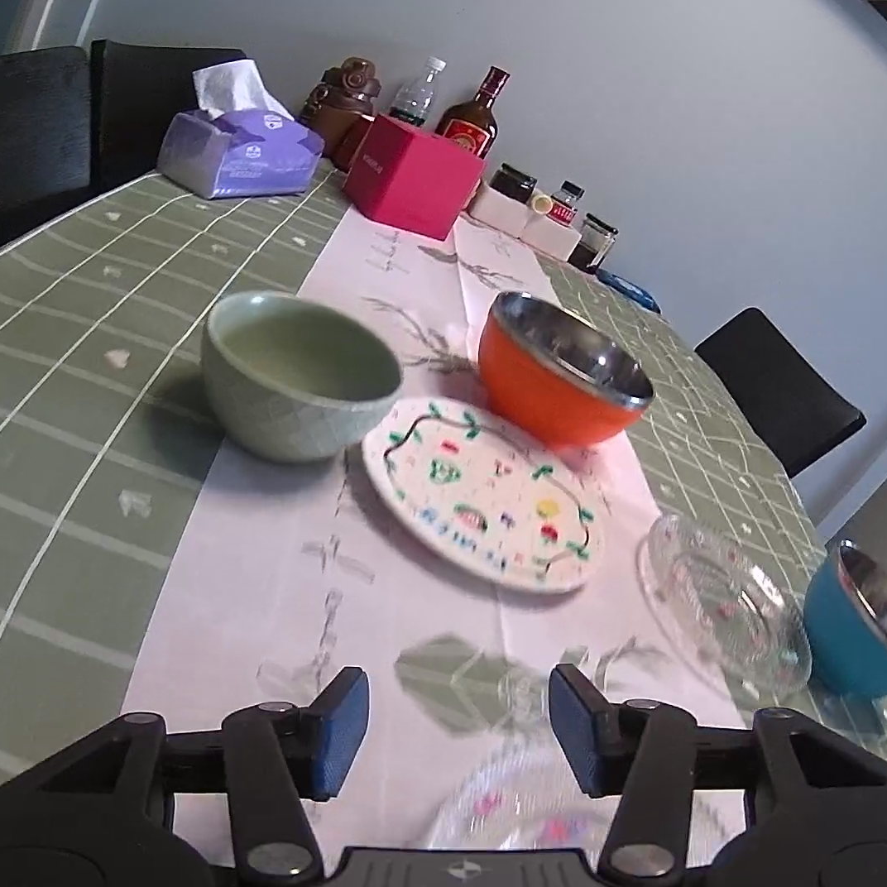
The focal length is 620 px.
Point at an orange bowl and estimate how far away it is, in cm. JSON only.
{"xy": [553, 374], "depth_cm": 36.3}
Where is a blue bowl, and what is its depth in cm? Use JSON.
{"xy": [871, 646], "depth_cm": 34.4}
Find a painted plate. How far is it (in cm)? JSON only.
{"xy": [467, 482], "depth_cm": 34.0}
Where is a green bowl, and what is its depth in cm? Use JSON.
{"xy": [292, 414], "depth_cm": 24.2}
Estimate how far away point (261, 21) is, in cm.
73.9
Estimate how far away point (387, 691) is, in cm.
22.5
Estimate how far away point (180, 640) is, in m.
0.197
